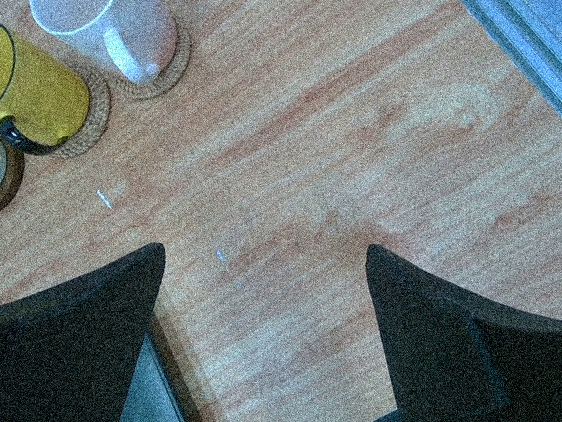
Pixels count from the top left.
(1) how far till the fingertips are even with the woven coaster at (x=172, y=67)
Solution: I'd say 9.7 inches.
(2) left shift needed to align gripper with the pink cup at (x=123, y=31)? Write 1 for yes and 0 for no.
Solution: 1
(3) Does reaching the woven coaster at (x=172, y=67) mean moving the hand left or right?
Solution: The woven coaster at (x=172, y=67)? left.
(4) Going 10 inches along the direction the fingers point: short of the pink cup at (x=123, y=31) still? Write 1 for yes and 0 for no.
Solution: 0
